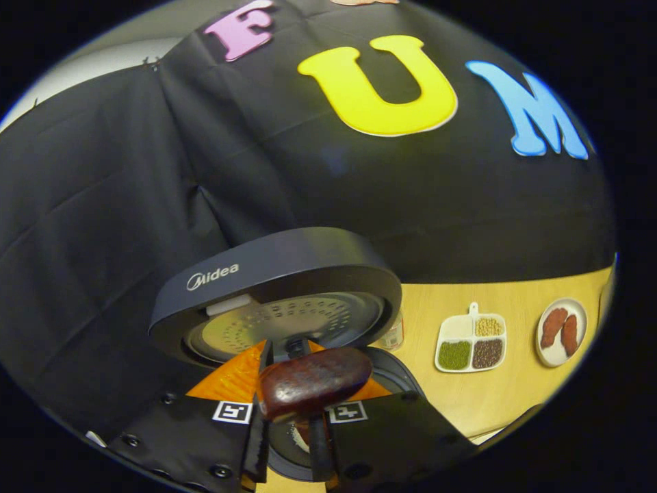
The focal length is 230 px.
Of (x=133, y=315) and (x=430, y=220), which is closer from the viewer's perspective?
(x=430, y=220)

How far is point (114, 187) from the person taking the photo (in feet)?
1.584

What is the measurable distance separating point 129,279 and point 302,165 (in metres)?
0.775

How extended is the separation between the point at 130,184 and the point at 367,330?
0.910 meters

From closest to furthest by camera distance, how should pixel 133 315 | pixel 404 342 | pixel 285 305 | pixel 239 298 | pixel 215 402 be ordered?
pixel 215 402 < pixel 239 298 < pixel 285 305 < pixel 404 342 < pixel 133 315

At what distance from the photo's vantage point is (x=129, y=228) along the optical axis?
0.559 m

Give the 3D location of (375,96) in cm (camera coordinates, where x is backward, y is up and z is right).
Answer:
(-36.2, 35.8, 12.0)

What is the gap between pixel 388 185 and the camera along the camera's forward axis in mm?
490

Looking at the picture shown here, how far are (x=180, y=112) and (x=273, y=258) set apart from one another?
2.956 ft

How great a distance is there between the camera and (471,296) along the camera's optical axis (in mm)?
470

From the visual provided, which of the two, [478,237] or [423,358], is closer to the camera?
[423,358]

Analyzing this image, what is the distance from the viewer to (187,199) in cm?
73.9

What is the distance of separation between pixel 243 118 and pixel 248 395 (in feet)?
2.268

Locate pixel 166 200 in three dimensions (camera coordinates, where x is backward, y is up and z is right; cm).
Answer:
(-68.0, 21.3, -62.4)

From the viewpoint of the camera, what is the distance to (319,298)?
0.161 metres

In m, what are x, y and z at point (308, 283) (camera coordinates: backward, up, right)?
(-0.112, -0.021, -0.010)

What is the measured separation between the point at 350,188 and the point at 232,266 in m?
0.466

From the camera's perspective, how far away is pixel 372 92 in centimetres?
35.7

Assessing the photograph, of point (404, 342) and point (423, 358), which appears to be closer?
point (423, 358)

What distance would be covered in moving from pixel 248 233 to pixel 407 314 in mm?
597

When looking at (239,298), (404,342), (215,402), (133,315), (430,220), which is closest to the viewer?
(215,402)

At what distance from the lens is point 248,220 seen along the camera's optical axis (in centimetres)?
72.7

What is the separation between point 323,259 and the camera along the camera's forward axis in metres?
0.113
